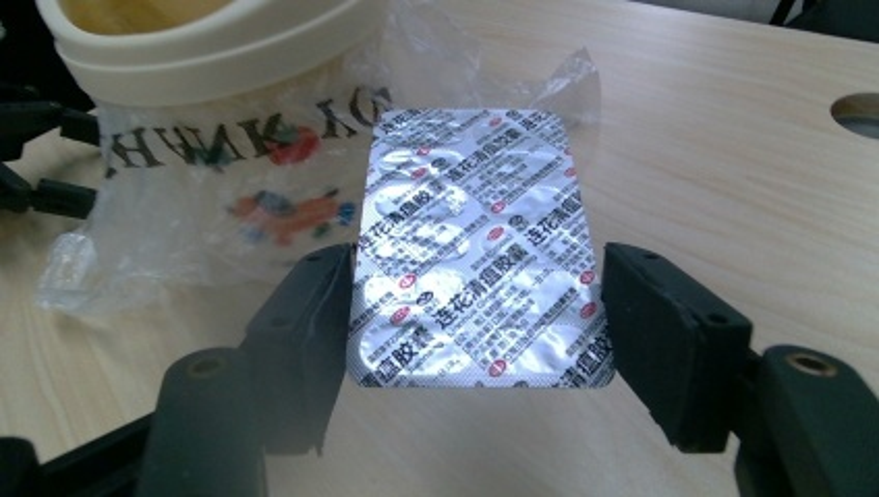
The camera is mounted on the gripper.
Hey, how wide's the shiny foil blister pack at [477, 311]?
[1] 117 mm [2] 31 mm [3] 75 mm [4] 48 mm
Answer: 4
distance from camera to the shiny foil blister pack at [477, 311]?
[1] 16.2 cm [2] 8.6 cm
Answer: 2
